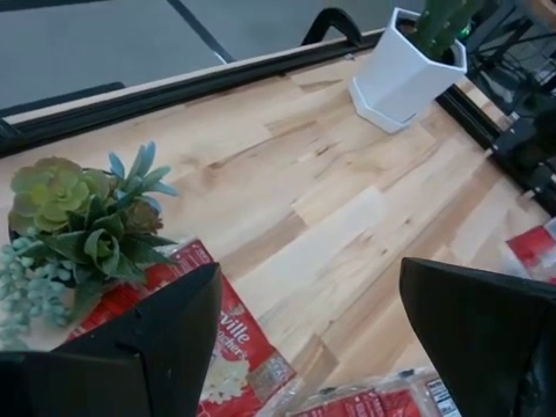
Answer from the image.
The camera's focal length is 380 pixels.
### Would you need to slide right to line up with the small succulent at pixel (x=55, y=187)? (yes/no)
No

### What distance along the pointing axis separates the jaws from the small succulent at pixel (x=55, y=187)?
Approx. 169 millimeters

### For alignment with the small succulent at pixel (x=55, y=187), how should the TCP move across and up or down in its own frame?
Left: 175 millimeters, down: 22 millimeters

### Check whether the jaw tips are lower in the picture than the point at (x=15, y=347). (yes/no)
No

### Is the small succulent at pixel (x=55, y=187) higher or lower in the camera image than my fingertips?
Higher

